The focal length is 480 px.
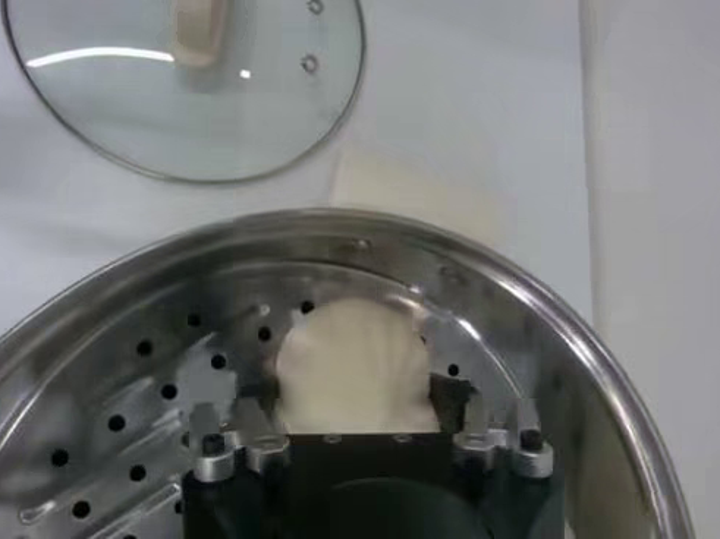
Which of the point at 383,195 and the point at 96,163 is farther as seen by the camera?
the point at 383,195

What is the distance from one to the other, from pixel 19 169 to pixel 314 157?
0.223m

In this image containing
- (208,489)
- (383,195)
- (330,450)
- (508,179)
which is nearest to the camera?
(208,489)

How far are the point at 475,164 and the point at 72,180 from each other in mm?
341

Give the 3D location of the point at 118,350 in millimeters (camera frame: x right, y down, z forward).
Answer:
(-106, 36, 205)

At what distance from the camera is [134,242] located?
1.162 ft

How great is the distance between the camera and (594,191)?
1.630 ft

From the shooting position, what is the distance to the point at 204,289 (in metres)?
0.217

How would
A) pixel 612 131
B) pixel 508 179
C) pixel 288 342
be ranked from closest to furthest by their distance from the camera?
pixel 288 342, pixel 508 179, pixel 612 131

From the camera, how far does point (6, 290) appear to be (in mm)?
322

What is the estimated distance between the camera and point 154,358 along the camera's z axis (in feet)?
0.693

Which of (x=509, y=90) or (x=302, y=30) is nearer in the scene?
(x=302, y=30)

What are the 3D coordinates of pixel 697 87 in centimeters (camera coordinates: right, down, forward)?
(37.9, -20.5, 56.5)

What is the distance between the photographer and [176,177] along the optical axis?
37.1cm

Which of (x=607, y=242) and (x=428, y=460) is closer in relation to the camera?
(x=428, y=460)

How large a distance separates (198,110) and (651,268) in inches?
18.01

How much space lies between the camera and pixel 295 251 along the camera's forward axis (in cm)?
22.6

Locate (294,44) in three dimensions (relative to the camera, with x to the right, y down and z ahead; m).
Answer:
(-0.058, -0.197, 0.422)

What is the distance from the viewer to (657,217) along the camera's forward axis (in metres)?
0.515

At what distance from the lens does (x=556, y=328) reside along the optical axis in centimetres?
24.1

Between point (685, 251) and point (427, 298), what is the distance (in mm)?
400

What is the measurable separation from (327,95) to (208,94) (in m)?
0.101

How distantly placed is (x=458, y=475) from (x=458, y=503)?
16mm
